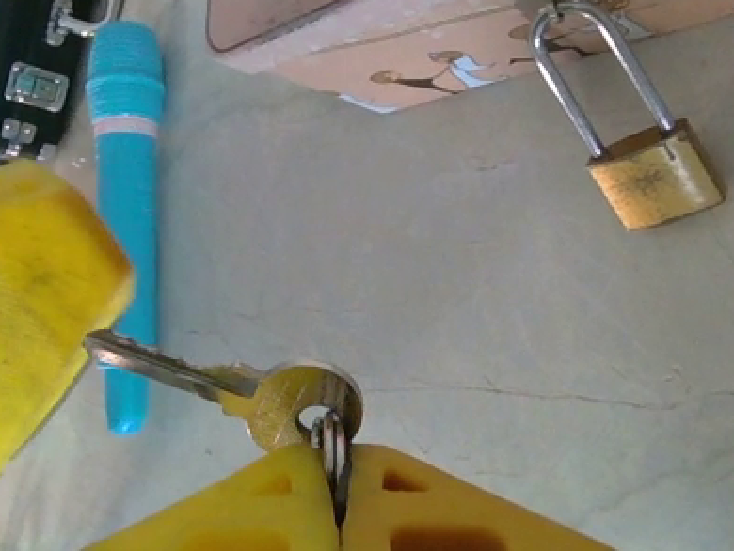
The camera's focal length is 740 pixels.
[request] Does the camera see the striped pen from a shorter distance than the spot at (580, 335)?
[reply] Striped pen not visible
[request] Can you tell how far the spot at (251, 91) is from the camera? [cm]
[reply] Approx. 38.0 cm
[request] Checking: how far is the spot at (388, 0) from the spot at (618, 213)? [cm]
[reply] Approx. 9.3 cm
